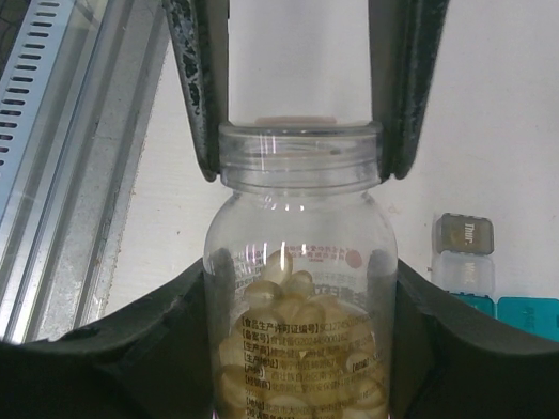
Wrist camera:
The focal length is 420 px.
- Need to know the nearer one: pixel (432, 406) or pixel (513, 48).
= pixel (432, 406)
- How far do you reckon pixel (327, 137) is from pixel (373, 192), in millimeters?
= 251
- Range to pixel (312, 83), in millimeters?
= 356
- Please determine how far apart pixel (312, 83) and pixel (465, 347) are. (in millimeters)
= 320
